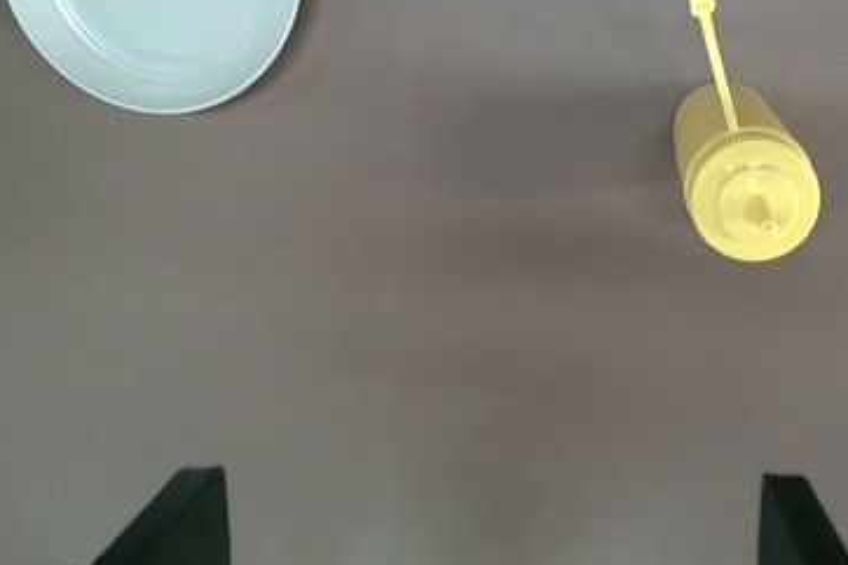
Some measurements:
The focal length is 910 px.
[request] My hand camera: how far up or down to the yellow plastic squeeze bottle from my aim? Measure in inches.
[reply] up: 0.8 inches
[request] Quick one: lateral offset from the jaws to the yellow plastic squeeze bottle? Measure in inches.
[reply] right: 4.0 inches
[request] Ignoring left-right and up-down, how far ahead of the fingers along the gripper's pointing direction is the yellow plastic squeeze bottle? Measure in inches.
[reply] about 10.3 inches
